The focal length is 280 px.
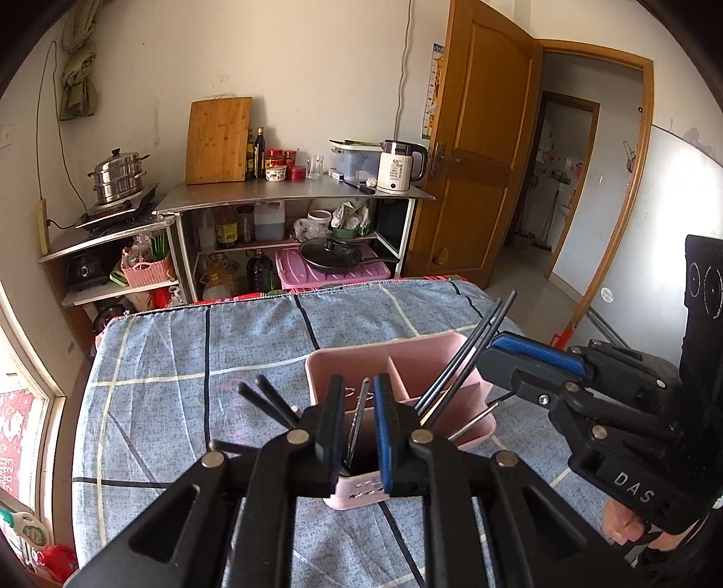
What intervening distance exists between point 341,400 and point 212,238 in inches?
54.14

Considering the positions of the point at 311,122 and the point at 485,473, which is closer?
the point at 485,473

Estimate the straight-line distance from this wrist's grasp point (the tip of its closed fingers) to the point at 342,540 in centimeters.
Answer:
19.5

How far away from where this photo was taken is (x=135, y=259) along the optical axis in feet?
2.769

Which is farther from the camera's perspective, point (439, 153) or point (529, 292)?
point (529, 292)

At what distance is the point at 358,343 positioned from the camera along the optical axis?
42.3 centimetres

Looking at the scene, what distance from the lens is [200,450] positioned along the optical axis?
0.803ft

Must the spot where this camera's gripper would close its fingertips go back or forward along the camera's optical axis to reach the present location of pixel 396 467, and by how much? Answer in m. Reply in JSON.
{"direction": "back", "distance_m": 0.062}

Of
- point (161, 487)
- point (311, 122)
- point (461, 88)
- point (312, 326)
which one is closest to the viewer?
point (161, 487)

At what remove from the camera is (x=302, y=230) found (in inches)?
54.59

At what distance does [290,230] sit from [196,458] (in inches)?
52.53

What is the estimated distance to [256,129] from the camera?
109.8cm

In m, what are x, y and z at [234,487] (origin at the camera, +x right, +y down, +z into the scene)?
(-0.034, 0.049, 0.060)

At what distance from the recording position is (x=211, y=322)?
0.407m

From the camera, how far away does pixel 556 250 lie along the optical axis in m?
2.314

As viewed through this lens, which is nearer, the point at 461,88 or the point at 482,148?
the point at 461,88

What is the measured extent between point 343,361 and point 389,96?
1.588m

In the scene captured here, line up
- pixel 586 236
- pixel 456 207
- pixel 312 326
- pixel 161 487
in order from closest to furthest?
pixel 161 487 → pixel 312 326 → pixel 456 207 → pixel 586 236

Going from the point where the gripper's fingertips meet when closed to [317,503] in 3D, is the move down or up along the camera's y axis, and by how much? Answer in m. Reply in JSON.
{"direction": "down", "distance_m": 0.158}

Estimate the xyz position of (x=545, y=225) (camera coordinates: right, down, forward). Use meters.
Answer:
(2.652, -1.207, 3.133)

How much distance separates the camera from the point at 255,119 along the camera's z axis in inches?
41.85

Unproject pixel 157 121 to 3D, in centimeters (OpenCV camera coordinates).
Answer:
(-97.0, -91.9, 84.3)

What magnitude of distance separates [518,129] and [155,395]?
1.953 meters

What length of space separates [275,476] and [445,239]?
1.633 metres

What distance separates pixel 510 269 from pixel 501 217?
1.038m

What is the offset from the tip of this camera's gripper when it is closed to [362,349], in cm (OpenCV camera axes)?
(0.4, -0.3, 9.3)

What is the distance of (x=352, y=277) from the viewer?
1294 mm
